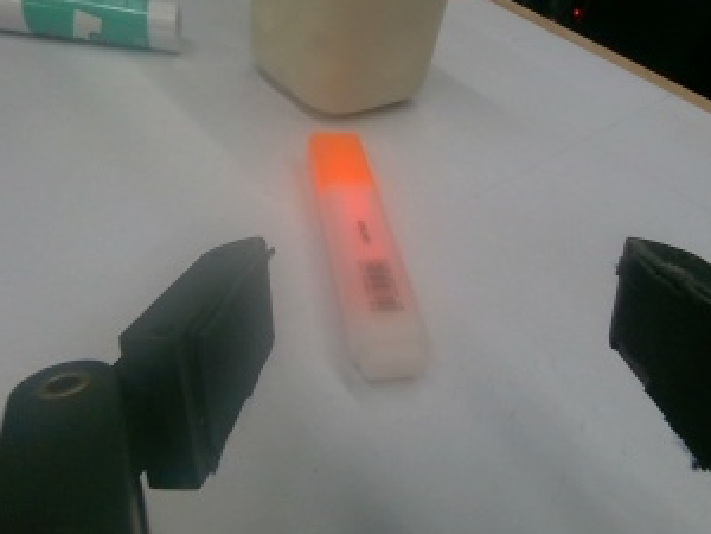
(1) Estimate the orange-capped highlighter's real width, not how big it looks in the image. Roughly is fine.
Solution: The orange-capped highlighter: about 2 centimetres.
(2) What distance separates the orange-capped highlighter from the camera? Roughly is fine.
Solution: Its depth is about 16 centimetres.
